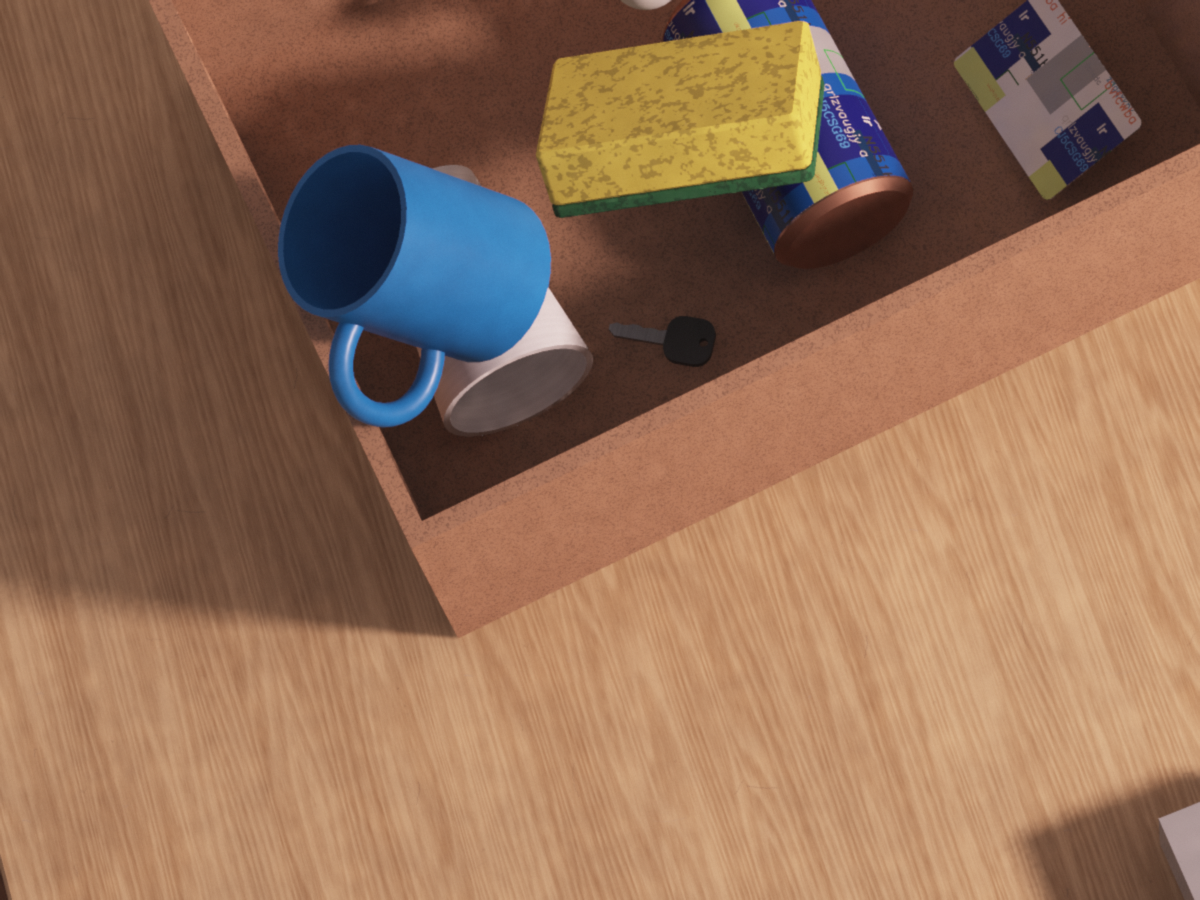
camera depth of the key seen at (675, 339) (m): 1.95
the sponge seen at (681, 120) camera distance (m): 1.86
the spot at (450, 756) range from camera (m): 1.91
the spot at (977, 83) distance from viewpoint (m): 1.98
the spot at (783, 452) observed depth (m): 1.90
